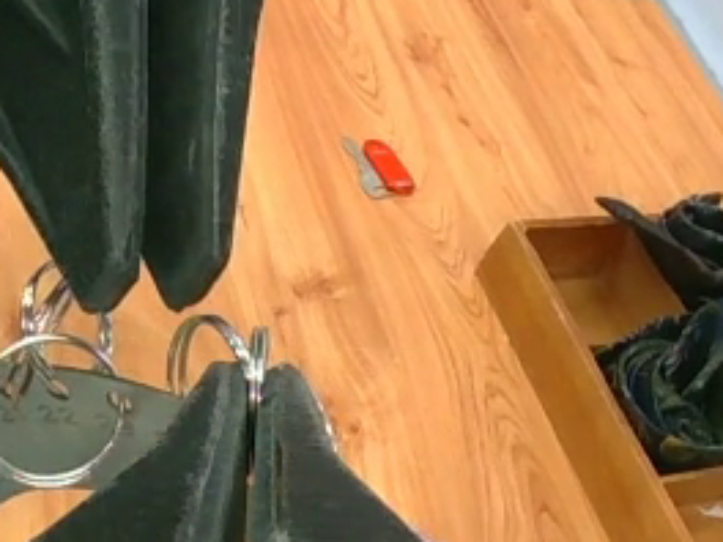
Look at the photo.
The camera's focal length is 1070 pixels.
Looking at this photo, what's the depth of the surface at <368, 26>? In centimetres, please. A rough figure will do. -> About 79 cm from the camera.
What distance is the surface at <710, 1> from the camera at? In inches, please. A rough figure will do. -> Around 37 in.
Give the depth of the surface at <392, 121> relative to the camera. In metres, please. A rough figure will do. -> Maybe 0.73 m.
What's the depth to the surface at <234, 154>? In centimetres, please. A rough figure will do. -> 16 cm.
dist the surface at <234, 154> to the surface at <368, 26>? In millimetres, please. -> Estimated: 654 mm.
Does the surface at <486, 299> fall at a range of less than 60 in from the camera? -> Yep.
